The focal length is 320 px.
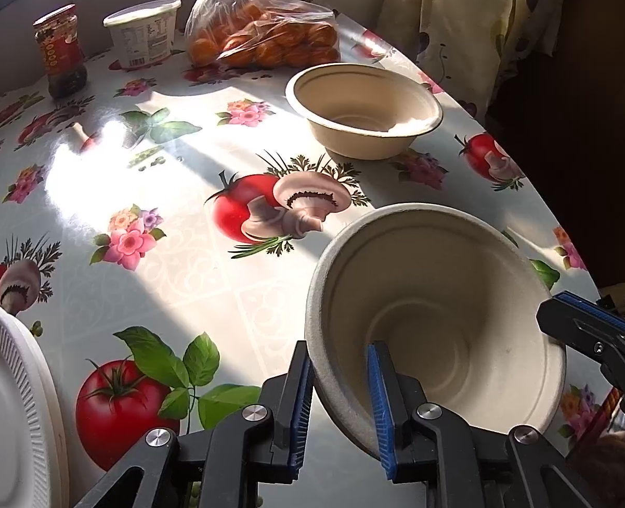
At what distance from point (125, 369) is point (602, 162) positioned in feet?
3.354

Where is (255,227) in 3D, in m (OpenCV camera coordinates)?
(-0.039, -0.018, 0.216)

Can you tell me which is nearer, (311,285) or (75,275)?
(311,285)

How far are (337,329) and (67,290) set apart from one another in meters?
0.184

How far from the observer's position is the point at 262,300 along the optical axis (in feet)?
0.609

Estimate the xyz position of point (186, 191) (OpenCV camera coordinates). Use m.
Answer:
(-0.096, -0.048, 0.227)

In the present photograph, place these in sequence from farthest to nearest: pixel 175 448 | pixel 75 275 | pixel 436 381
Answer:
pixel 75 275 → pixel 436 381 → pixel 175 448

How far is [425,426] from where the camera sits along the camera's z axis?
0.225 feet

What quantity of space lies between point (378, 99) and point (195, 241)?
219mm

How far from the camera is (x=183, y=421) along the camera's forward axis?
141mm

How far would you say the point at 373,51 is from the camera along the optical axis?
0.391 metres

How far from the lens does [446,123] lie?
1.052 ft

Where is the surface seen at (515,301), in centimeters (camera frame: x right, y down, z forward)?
(11.2, 2.5, 15.0)

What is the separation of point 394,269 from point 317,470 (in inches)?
4.43

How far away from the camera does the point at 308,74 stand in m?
0.260

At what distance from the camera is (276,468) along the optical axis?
0.065 metres

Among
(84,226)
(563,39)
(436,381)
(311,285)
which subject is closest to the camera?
(311,285)

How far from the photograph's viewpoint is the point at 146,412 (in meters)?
0.140

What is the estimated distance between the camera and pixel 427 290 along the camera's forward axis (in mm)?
171

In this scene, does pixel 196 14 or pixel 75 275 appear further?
pixel 196 14

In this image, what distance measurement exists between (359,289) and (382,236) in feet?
0.092

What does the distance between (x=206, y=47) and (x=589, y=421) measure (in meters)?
0.553

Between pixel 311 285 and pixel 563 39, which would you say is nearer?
pixel 311 285
